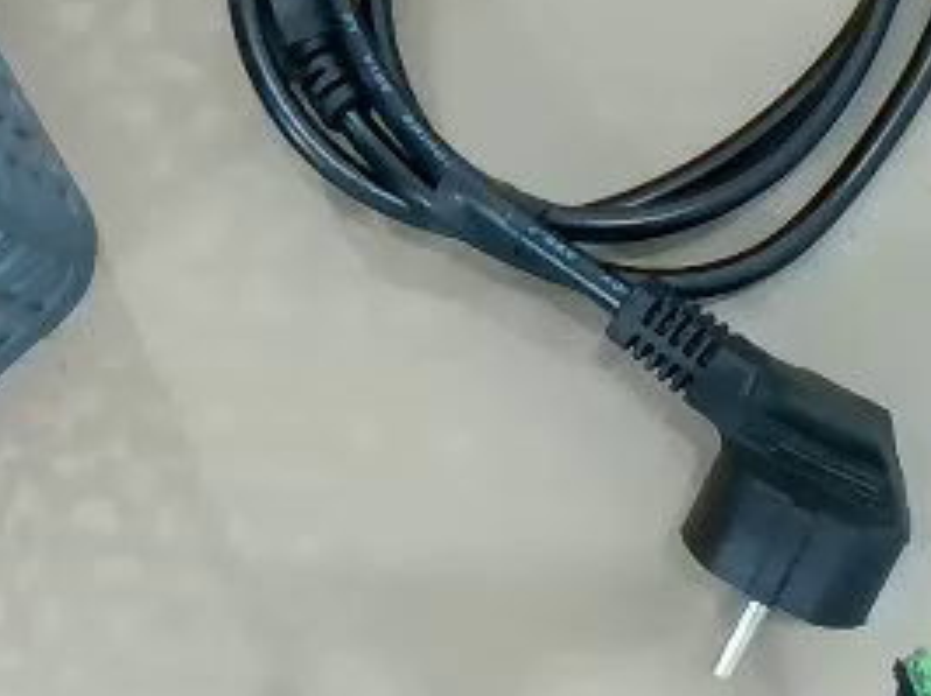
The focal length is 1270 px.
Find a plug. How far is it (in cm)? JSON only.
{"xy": [796, 519], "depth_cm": 20.6}
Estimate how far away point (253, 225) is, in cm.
26.3
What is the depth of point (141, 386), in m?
0.261
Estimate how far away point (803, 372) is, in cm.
22.4
